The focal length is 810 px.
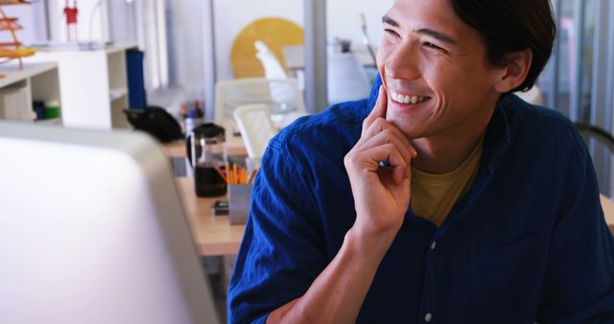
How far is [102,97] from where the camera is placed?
4.48m

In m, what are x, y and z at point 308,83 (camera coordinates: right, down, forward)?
(0.01, -0.54, 5.59)

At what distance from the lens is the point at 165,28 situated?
582cm

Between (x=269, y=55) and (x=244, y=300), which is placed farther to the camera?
(x=269, y=55)

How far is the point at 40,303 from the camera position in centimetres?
43

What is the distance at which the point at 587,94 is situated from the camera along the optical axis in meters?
5.42

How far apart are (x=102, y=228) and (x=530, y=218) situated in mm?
1101

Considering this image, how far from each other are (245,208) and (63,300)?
181 centimetres

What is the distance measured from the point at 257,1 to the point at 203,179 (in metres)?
3.26

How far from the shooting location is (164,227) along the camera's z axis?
0.38 m

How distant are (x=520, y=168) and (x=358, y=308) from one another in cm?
41

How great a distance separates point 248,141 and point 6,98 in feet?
2.88

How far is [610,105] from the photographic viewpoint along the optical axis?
5277mm

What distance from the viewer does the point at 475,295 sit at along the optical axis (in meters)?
1.37

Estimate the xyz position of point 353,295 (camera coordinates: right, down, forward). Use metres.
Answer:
(0.07, 0.20, 1.20)

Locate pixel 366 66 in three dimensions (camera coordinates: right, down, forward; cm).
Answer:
(42, -68, 572)

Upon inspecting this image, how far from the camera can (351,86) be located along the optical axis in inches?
225

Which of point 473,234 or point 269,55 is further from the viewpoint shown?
point 269,55

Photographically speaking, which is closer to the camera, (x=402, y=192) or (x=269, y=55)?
(x=402, y=192)

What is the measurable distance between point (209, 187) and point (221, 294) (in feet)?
4.44

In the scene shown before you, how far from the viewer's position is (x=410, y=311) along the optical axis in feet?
4.44
